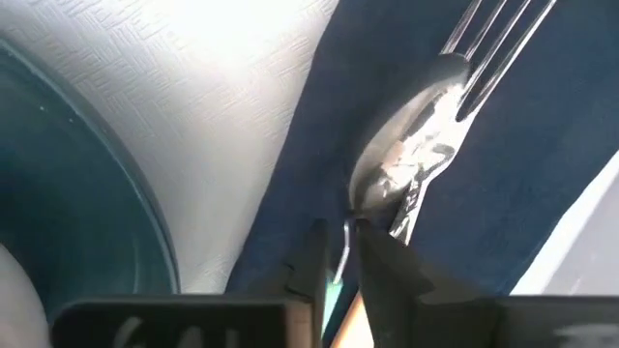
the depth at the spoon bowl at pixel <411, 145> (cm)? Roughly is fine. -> Roughly 11 cm
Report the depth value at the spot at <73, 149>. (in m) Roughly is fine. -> Roughly 0.11 m
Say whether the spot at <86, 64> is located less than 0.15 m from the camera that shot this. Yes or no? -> Yes
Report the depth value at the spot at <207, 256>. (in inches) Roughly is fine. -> Roughly 5 in
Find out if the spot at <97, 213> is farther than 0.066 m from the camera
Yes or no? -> Yes
